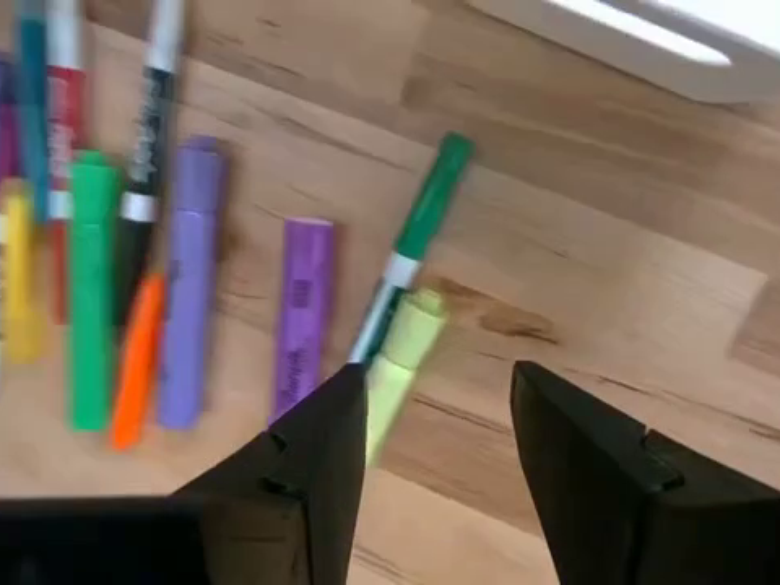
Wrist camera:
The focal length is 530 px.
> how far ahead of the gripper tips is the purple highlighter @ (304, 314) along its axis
About 92 mm.
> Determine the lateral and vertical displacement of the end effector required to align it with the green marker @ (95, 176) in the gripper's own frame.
The alignment correction needed for the green marker @ (95, 176) in the gripper frame is 130 mm to the left and 26 mm up.
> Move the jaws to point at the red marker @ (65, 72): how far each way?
Go 141 mm to the left and 64 mm up.
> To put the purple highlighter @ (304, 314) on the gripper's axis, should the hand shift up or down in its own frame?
In the end effector's frame, pointing straight at the purple highlighter @ (304, 314) requires the gripper to move down.
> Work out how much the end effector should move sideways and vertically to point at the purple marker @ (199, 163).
Adjust 85 mm to the left and 31 mm up.
